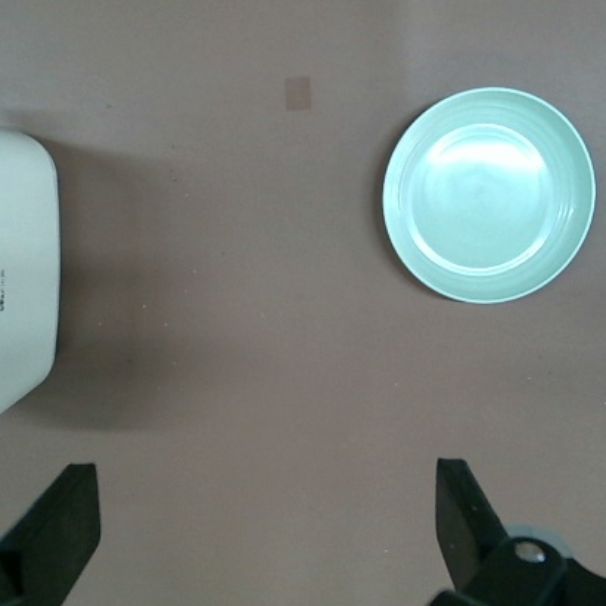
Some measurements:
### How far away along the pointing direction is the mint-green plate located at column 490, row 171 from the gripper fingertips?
~15.3 inches

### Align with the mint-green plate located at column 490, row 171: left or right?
right

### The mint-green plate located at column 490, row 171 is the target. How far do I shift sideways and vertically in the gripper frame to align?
7.2 inches right; 4.4 inches up

